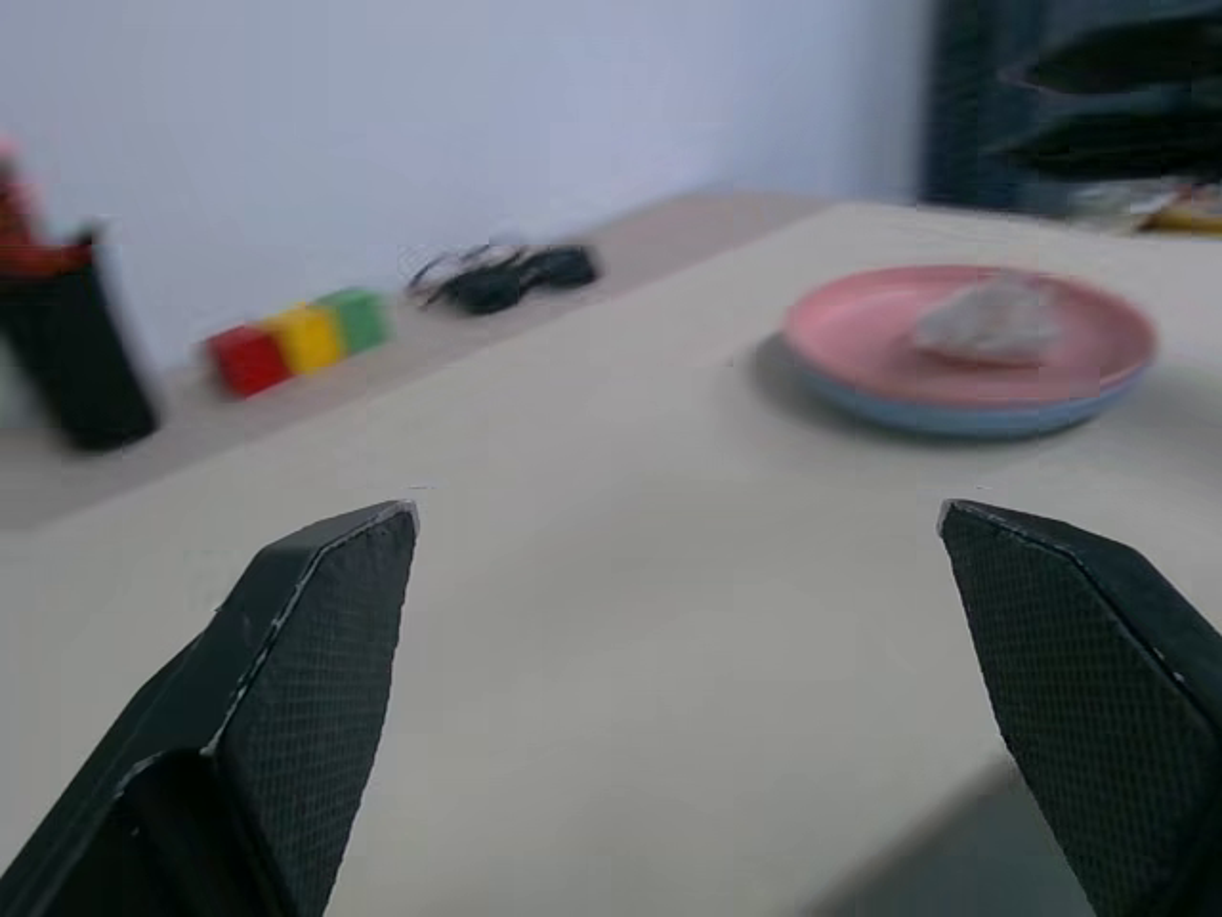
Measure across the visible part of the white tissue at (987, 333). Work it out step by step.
Actual span ≈ 4.7 cm
Edge pixels: (987, 281), (987, 363)
Apparent span = 363 - 281 = 82 px
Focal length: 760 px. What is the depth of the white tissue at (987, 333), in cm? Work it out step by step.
Depth = focal length * actual span / apparent span = 760 * 4.7 / 82 = 43.6 cm
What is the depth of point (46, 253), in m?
0.443
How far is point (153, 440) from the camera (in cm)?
50.0
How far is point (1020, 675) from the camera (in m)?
0.083
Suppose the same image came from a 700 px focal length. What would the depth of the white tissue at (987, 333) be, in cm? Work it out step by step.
Depth = focal length * actual span / apparent span = 700 * 4.7 / 82 = 40.1 cm
